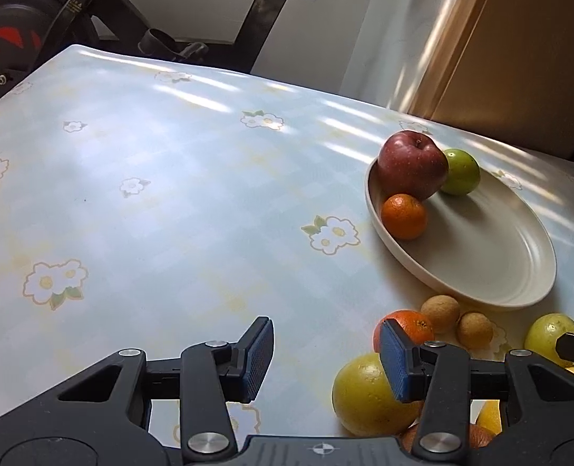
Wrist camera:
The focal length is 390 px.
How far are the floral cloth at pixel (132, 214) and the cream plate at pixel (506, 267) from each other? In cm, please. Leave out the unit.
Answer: 31.6
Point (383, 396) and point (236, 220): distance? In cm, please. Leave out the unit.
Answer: 17.1
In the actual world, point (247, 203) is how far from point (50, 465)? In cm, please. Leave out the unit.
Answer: 26.7
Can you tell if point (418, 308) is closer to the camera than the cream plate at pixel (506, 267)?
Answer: Yes.
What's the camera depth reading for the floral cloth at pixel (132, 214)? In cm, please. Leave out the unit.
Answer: 27.5
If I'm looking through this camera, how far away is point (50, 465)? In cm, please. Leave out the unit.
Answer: 5.0
